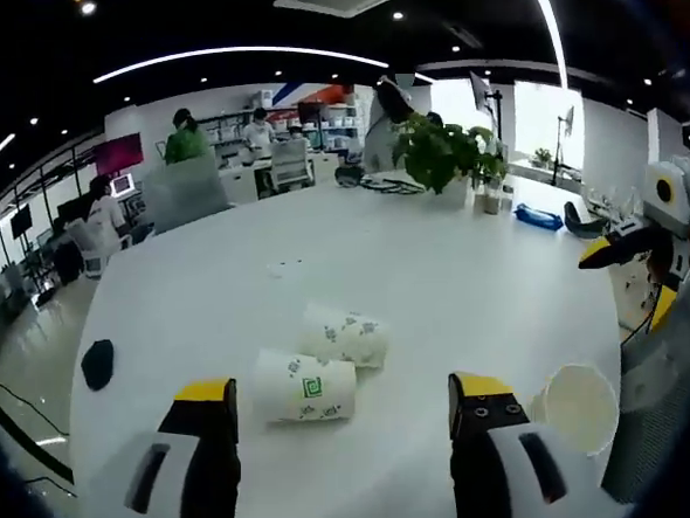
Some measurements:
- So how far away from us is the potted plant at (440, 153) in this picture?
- about 627 mm
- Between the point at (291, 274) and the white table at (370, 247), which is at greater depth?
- the white table at (370, 247)
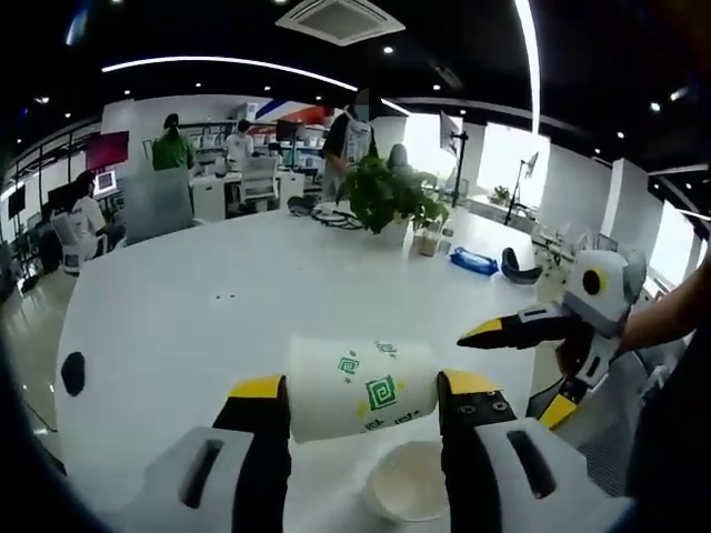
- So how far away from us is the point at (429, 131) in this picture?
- about 5039 mm
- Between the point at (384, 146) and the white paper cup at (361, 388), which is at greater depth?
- the point at (384, 146)
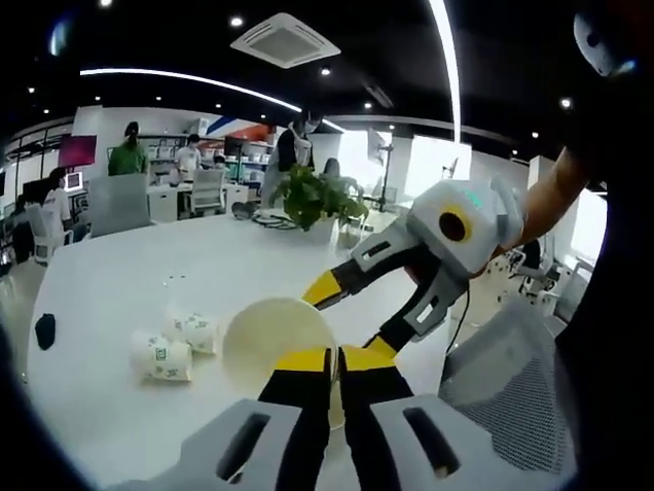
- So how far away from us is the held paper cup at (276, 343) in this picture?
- about 114 mm
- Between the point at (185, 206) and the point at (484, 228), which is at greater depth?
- the point at (185, 206)
